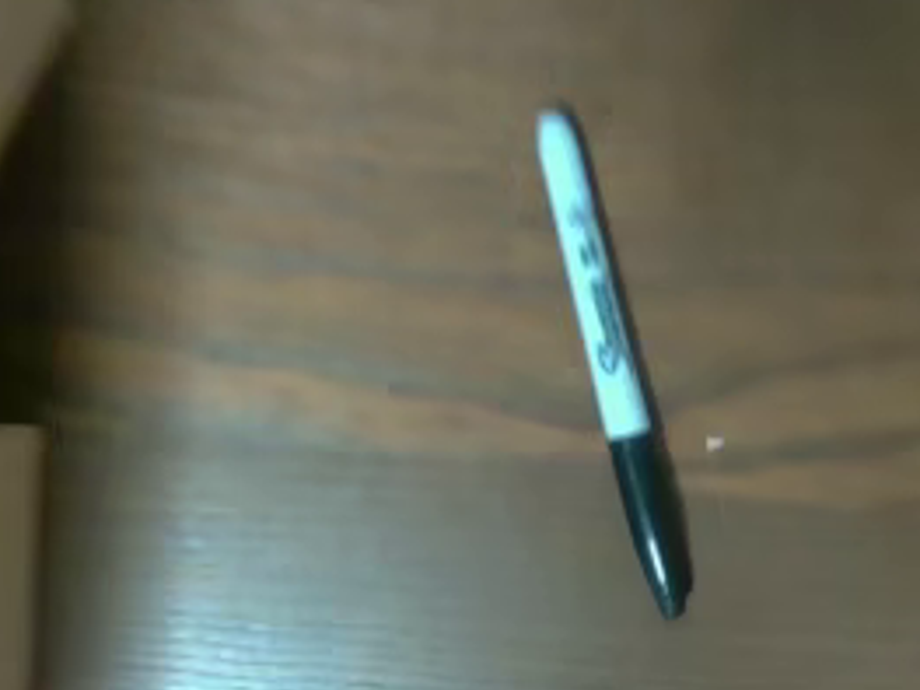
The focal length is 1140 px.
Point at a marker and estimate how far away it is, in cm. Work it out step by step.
Location: (624, 408)
Edges: (553, 109), (678, 612)
Size in the image = √((678 - 553)² + (612 - 109)²) = 518 px
Real size ≈ 14.1 cm
Distance from the camera = focal length · real size / size in the image = 1140 · 14.1 / 518 = 31.0 cm
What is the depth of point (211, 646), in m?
0.30
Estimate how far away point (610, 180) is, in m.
0.31
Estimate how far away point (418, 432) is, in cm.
30.5
